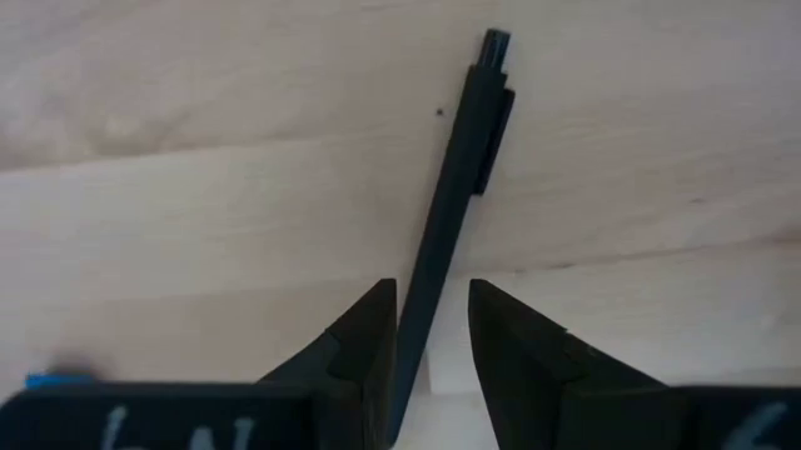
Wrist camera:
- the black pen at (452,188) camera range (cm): 11.2
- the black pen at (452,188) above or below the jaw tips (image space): above
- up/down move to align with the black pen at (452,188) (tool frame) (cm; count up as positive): 2.6
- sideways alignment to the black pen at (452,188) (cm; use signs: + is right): 0.3
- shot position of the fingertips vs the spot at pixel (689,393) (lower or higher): higher
